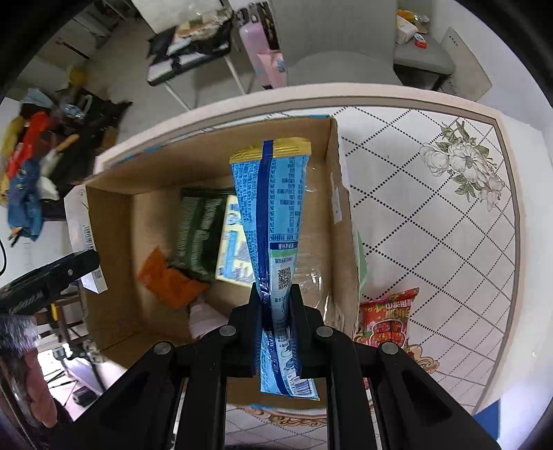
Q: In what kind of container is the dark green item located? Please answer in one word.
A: Box
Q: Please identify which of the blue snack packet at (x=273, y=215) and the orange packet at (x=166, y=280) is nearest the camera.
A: The blue snack packet
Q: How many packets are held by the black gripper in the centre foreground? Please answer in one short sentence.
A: The gripper is holding one packet.
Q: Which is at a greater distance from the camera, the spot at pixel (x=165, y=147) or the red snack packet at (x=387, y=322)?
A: The red snack packet at (x=387, y=322)
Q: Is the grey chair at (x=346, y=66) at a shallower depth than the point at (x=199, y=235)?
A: No
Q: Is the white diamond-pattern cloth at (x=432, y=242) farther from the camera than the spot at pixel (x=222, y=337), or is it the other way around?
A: The white diamond-pattern cloth at (x=432, y=242)
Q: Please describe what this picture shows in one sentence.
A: A black gripper holds a long blue packet with a yellow top above an open cardboard box containing several items, which stands on a table with a patterned covering.
